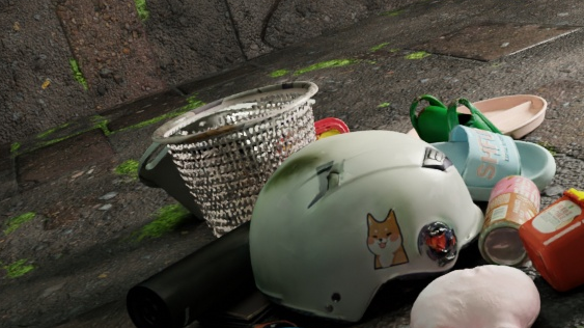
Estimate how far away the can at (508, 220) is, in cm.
104.9
